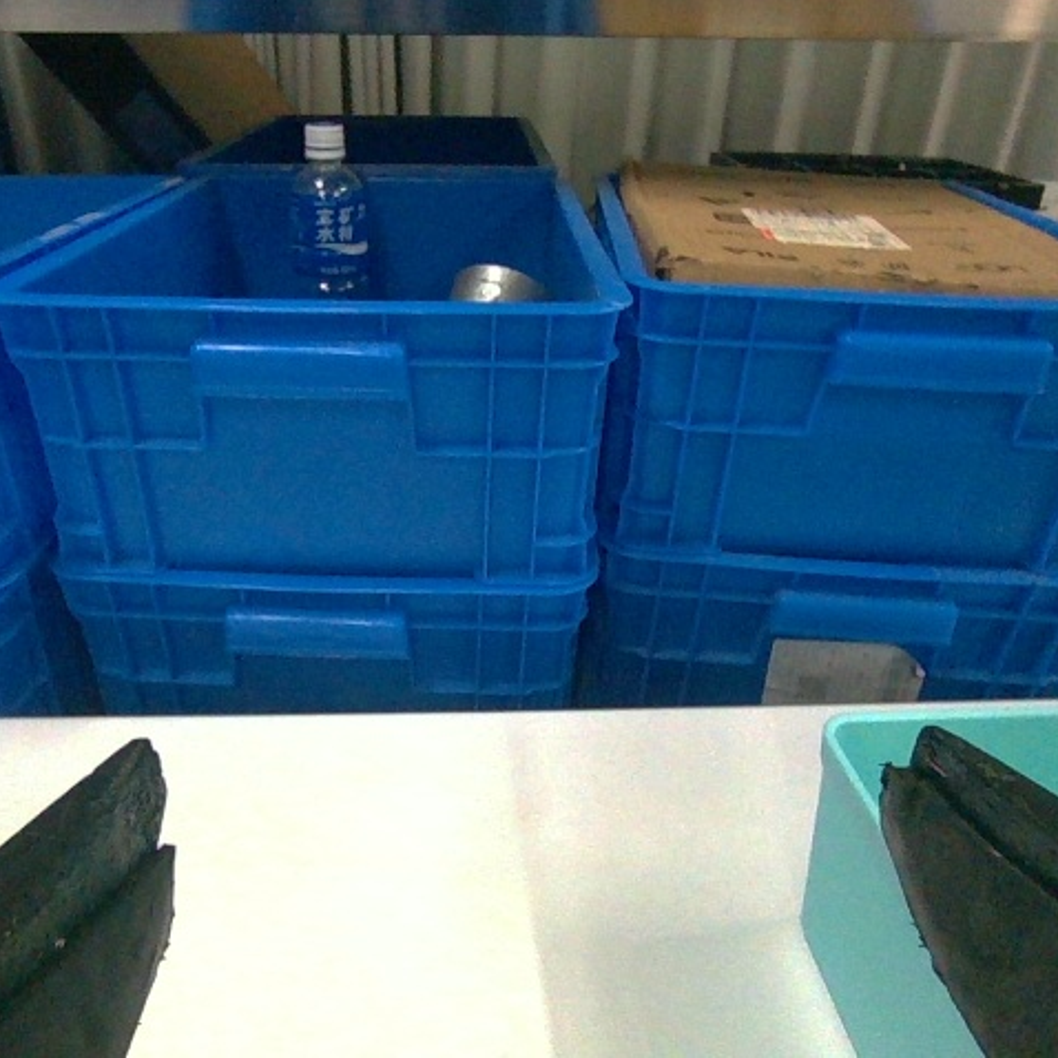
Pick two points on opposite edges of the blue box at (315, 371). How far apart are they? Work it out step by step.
Actual size ≈ 28.9 cm
Edge pixels: (19, 364), (603, 379)
Size in pixels = √((603 - 19)² + (379 - 364)²) = 584 px
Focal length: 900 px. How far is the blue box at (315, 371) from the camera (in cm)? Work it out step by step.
Distance from the camera = focal length × actual size / size in pixels = 900 × 28.9 / 584 = 44.5 cm
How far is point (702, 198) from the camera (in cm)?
70.3
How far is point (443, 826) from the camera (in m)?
0.423
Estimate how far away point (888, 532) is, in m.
0.520
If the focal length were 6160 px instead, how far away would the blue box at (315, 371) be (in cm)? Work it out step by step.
Distance from the camera = focal length × actual size / size in pixels = 6160 × 28.9 / 584 = 304.8 cm
